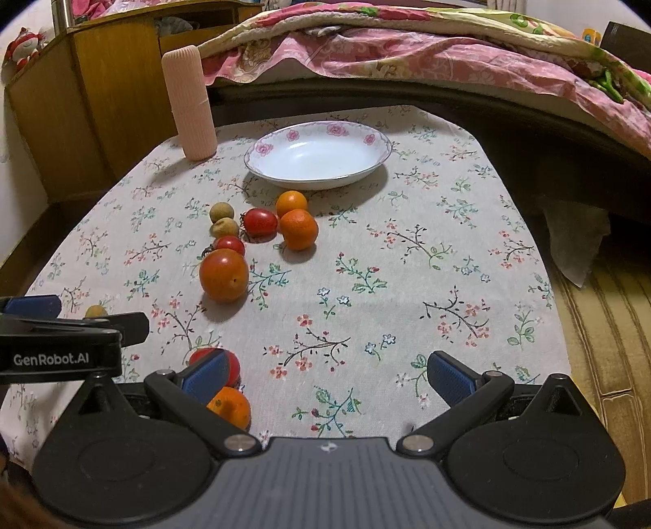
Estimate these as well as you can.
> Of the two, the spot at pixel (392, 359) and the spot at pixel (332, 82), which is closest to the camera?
spot at pixel (392, 359)
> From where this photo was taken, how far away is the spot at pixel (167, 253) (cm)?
28.2
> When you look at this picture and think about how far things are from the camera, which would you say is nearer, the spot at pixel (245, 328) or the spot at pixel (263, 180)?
spot at pixel (245, 328)
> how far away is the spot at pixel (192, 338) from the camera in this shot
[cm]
21.8
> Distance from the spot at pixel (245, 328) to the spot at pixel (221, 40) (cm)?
50.1
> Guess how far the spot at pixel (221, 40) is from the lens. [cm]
37.9
